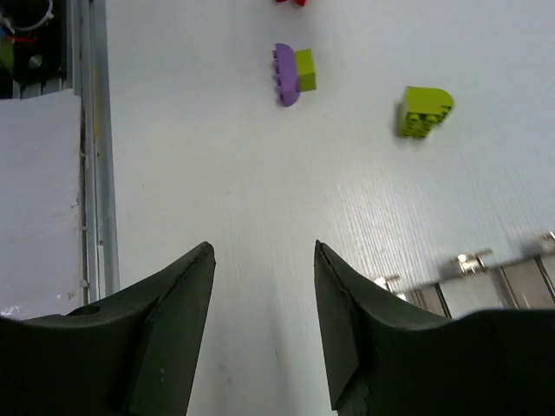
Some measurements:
Which lateral direction in the image, right or left, should the yellow-green lego @ 303,56 be shifted to align with the gripper?
left
Looking at this photo, which direction (right or left) should the gripper shift to avoid the purple lego @ 284,55?
left
Does a 21 cm forward stroke of the gripper carry the fingertips past the yellow-green lego @ 303,56?
no
